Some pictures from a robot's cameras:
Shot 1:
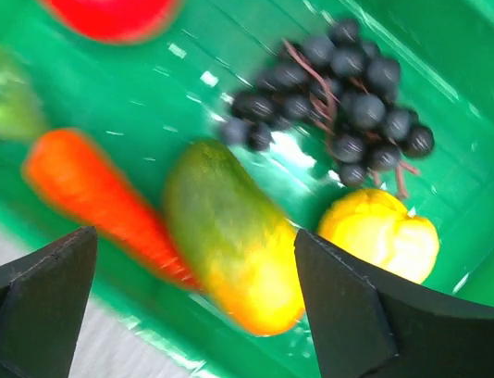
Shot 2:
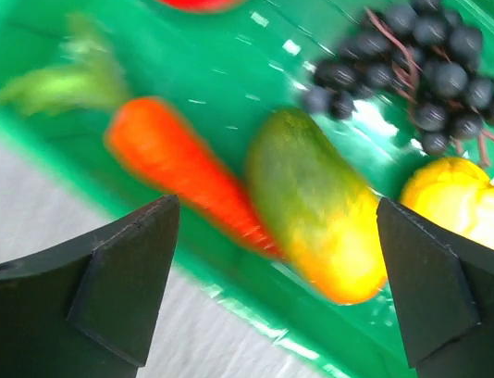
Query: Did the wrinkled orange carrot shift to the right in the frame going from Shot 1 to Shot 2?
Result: yes
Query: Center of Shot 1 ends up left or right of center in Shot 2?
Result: right
